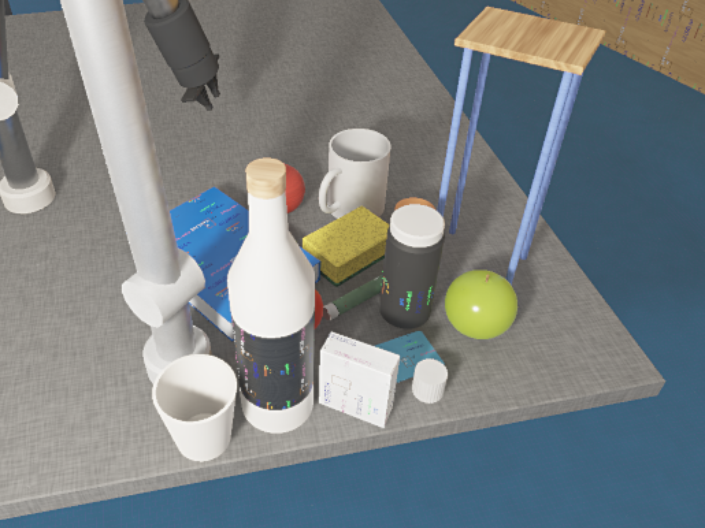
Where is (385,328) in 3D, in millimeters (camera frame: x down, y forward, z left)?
(76, 783, -37)

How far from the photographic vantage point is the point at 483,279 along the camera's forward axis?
0.746 meters

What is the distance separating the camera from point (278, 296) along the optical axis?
0.544 m

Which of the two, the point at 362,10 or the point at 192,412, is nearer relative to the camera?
the point at 192,412

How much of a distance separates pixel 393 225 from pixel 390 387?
0.166 meters

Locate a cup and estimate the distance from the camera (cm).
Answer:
(197, 400), 66.9 cm

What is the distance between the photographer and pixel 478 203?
0.960m

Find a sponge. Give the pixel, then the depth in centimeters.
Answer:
(348, 245), 82.7 centimeters

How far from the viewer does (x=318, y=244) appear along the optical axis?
0.827m

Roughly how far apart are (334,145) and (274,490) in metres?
1.017

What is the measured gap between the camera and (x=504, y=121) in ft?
9.362

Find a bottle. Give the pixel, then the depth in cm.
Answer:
[273, 309], 54.7 cm

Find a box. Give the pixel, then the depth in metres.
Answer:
(357, 379), 0.650 metres

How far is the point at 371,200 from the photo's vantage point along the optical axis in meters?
0.894

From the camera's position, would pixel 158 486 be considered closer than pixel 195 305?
Yes

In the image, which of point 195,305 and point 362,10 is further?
point 362,10

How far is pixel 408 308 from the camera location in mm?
753

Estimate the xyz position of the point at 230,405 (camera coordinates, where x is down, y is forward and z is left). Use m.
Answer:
(0.129, 0.602, 0.111)

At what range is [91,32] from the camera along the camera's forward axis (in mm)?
442

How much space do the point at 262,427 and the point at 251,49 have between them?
852 millimetres

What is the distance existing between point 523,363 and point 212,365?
344 millimetres
